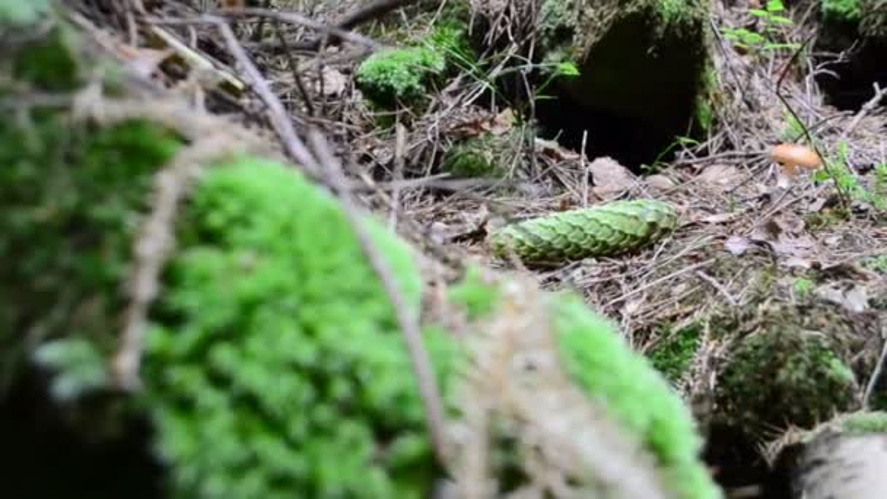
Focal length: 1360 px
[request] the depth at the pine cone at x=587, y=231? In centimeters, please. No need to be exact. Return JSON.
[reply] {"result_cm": 88}
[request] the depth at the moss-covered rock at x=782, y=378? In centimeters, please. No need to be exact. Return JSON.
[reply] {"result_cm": 71}
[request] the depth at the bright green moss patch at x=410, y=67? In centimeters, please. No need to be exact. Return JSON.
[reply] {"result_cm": 108}
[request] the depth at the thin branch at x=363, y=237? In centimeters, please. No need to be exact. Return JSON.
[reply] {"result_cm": 51}
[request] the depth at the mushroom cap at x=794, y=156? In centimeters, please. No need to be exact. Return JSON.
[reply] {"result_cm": 101}
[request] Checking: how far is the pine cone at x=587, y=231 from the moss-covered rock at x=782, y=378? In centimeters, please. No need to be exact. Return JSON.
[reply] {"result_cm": 21}
